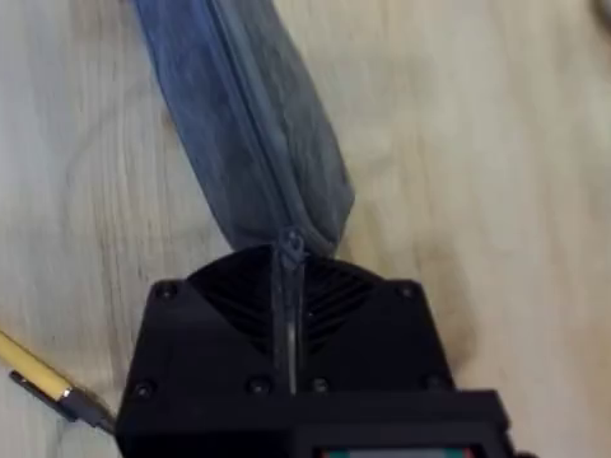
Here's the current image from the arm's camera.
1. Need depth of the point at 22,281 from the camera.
around 25.7cm
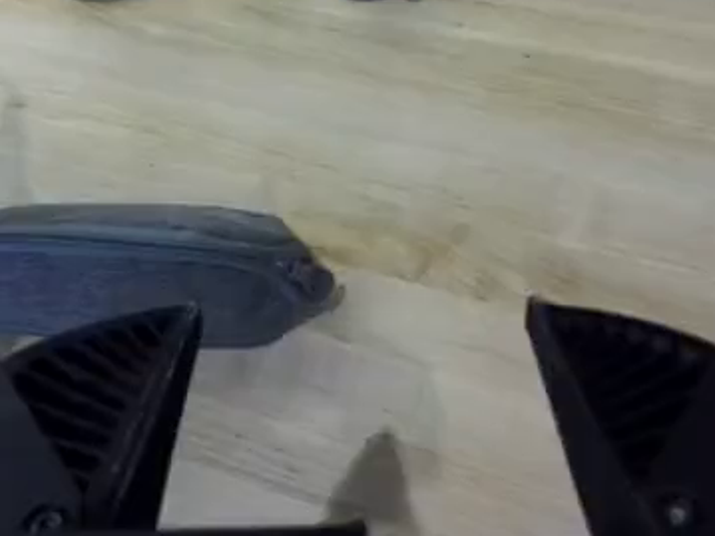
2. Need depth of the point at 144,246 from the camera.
around 36.7cm
